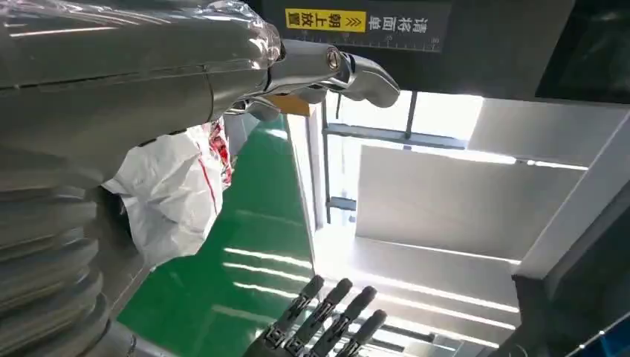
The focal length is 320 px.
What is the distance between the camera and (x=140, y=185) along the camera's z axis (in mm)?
281

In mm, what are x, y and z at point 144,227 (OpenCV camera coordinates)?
(-176, 48, 317)

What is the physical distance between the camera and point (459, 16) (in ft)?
1.060

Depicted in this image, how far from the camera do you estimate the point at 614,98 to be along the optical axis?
13.16 inches

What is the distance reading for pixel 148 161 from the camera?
0.271 meters

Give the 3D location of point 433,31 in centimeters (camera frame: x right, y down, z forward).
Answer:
(12.1, -15.9, 33.9)

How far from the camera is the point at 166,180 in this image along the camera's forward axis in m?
0.288

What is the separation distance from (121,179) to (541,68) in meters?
0.428

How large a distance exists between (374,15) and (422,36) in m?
0.057

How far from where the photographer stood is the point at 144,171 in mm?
275

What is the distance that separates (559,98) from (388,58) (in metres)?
0.194

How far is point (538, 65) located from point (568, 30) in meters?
0.037

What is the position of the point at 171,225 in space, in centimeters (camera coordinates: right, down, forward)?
(-15.0, 4.6, 31.8)

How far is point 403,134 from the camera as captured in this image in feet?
8.152

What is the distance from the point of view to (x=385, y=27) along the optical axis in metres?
0.348

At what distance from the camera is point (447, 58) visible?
352mm
